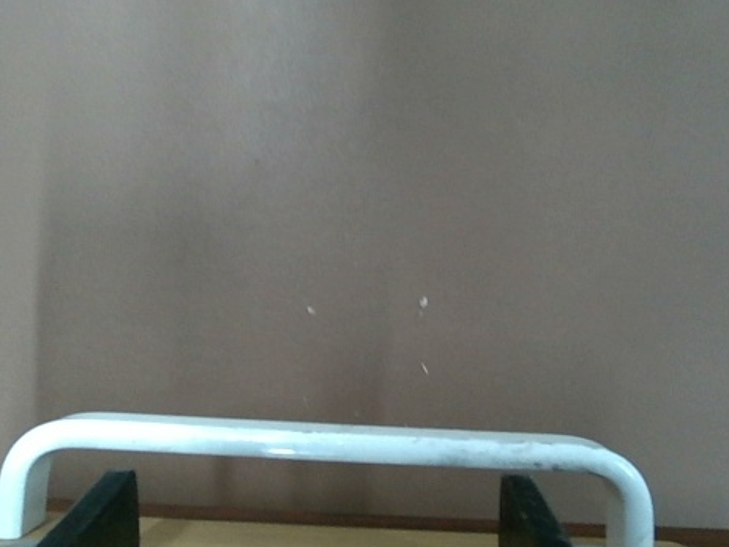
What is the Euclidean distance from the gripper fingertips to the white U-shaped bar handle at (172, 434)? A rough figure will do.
4 centimeters
